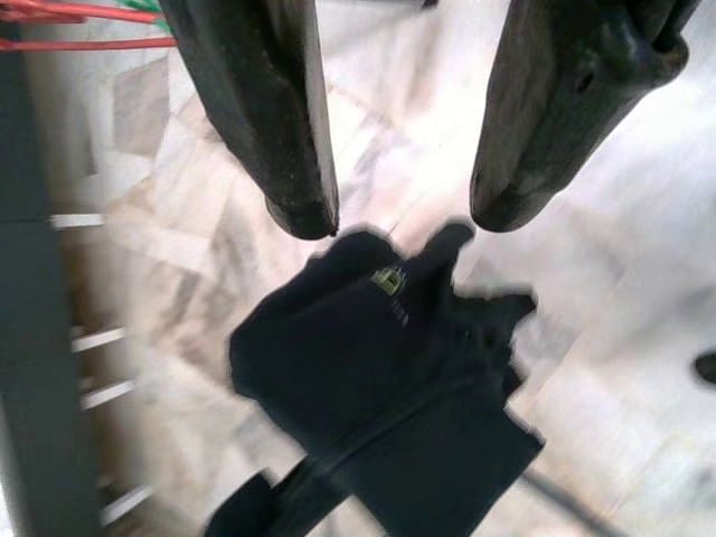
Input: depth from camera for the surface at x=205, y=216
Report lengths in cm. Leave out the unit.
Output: 126.8
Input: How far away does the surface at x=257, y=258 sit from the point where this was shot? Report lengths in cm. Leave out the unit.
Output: 121.0
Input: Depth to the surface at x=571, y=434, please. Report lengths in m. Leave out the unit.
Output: 0.940
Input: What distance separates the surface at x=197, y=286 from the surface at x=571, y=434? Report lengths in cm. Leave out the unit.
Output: 104.7
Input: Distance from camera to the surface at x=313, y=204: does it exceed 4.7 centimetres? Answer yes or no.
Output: yes
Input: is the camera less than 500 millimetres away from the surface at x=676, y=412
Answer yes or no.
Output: no
